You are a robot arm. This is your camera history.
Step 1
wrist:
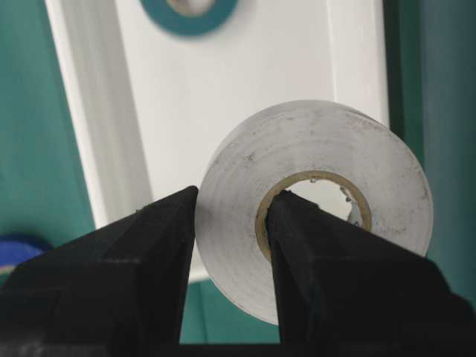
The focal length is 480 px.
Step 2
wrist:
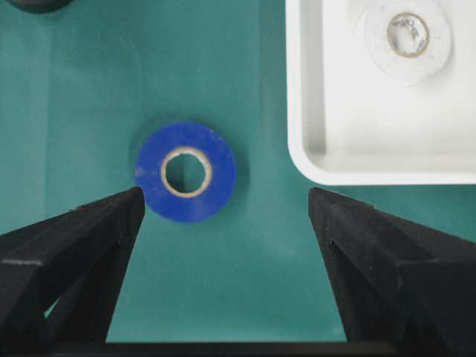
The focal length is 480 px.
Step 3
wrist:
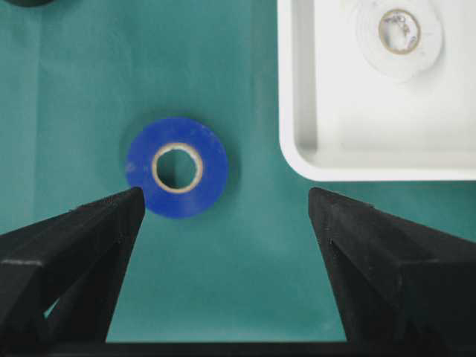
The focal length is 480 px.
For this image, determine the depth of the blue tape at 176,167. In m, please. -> 0.364
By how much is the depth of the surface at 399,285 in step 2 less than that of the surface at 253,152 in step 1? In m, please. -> 0.044
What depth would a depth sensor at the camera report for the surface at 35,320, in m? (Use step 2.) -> 0.084
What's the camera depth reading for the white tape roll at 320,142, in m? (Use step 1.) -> 0.134
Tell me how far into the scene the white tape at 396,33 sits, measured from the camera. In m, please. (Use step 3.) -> 0.399
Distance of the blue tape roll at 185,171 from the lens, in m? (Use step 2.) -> 0.366
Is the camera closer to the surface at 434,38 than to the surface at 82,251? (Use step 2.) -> No
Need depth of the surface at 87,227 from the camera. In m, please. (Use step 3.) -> 0.110
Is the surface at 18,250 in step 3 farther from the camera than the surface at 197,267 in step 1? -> No
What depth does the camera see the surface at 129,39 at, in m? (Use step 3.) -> 0.365
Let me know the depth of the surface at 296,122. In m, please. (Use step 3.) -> 0.356
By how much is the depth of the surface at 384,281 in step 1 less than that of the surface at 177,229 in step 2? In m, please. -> 0.282
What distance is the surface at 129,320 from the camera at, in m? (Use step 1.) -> 0.086
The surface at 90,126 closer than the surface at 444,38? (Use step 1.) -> Yes
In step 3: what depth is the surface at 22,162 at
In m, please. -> 0.347
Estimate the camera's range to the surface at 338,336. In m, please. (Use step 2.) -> 0.378
